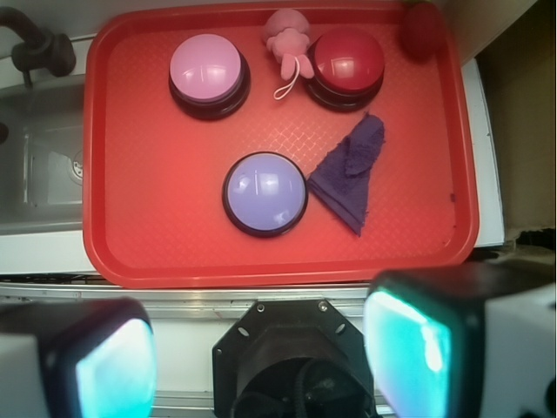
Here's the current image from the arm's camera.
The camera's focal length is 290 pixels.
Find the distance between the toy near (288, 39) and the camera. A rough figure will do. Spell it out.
twenty-eight centimetres
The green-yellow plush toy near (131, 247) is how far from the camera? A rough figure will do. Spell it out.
not in this picture
